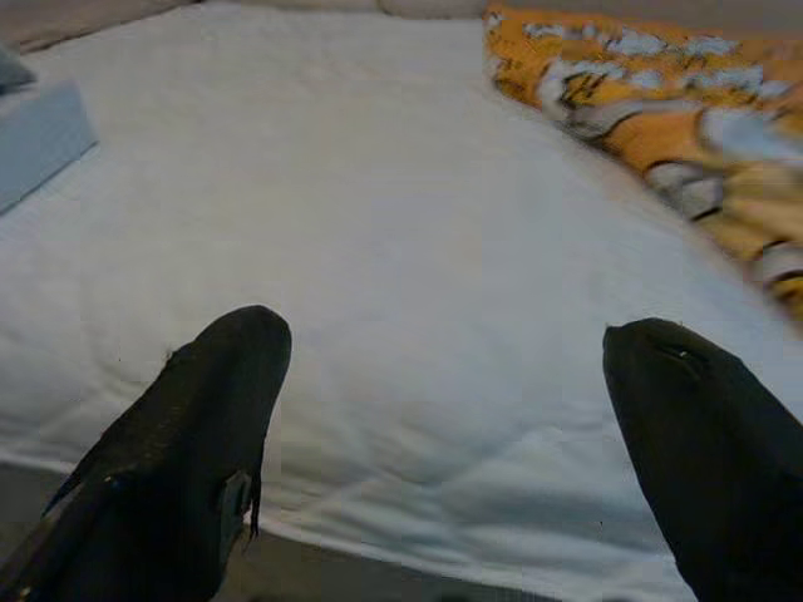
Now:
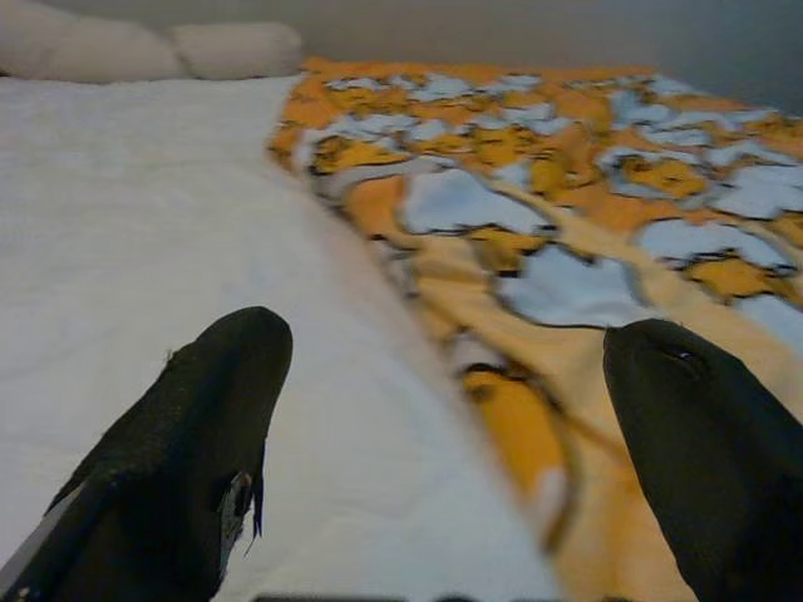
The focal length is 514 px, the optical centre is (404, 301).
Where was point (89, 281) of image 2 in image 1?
[396, 173]
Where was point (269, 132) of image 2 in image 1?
[488, 66]
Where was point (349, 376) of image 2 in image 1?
[667, 274]
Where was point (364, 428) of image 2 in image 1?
[699, 314]
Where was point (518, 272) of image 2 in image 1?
out of view
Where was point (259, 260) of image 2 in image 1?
[536, 174]
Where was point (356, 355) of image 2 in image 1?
[667, 259]
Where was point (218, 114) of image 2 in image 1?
[428, 48]
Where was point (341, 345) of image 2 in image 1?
[649, 249]
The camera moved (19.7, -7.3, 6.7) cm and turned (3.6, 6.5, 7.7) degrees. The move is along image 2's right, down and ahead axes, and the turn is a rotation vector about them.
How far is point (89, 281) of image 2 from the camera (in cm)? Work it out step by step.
In image 1: (396, 173)
Lens distortion: small
Without the rotation = (396, 173) rotated by (-3.6, -6.5, -7.7) degrees = (323, 212)
Parallax in x = 323 - 89 = 234 px
Pixels from centre = 323 - 404 = -81 px
Depth = (focal length × move right - pixels from centre × move ahead) / parallax = (514 × 19.7 - (-81) × 6.7) / 234 = (10125.8 - (-542.7)) / 234 = 10668.5 / 234 = 45.6 cm
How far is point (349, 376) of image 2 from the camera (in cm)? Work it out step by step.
In image 1: (667, 274)
Lens distortion: small
Without the rotation = (667, 274) rotated by (-3.6, -6.5, -7.7) degrees = (593, 277)
Parallax in x = 593 - 349 = 244 px
Pixels from centre = 593 - 404 = 189 px
Depth = (focal length × move right - pixels from centre × move ahead) / parallax = (514 × 19.7 - 189 × 6.7) / 244 = (10125.8 - 1266.3) / 244 = 8859.5 / 244 = 36.3 cm
